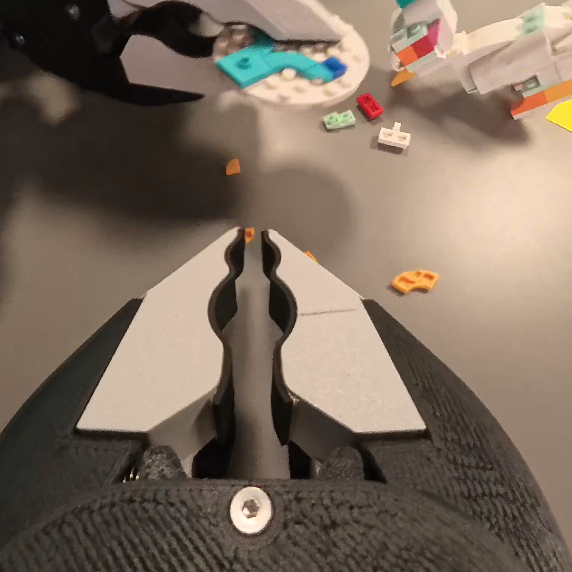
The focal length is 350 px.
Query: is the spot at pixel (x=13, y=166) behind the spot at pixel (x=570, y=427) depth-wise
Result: Yes.
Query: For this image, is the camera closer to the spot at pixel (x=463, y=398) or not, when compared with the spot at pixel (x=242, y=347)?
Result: Yes.
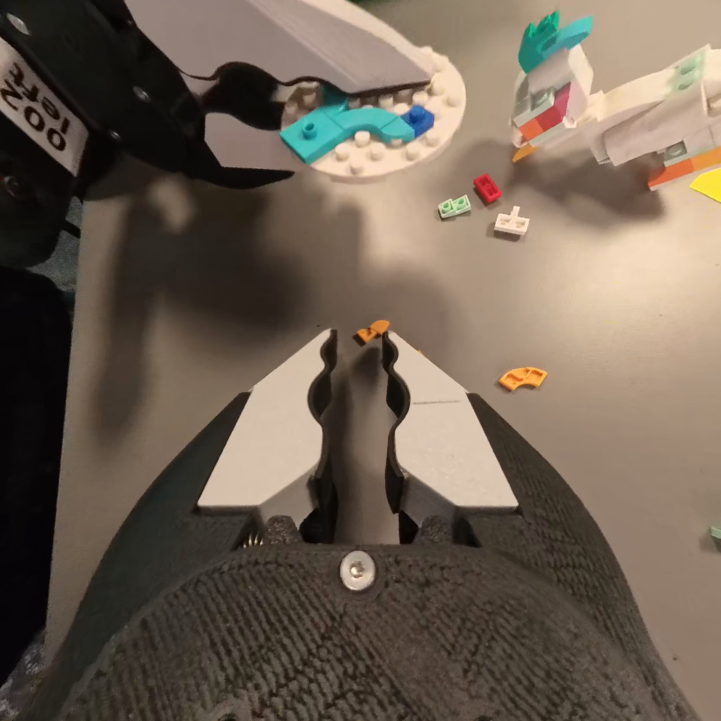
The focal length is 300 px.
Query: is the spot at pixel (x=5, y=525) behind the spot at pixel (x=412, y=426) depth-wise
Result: Yes.
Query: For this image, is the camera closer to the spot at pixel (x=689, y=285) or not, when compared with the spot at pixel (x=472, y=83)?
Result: Yes.
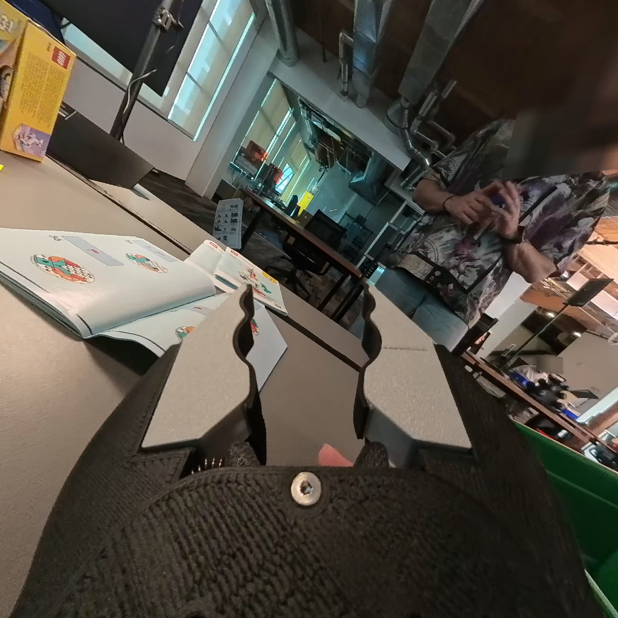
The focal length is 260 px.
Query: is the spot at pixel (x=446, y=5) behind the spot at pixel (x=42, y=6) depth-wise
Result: Yes.
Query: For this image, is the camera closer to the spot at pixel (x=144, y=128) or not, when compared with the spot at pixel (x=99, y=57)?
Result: No.
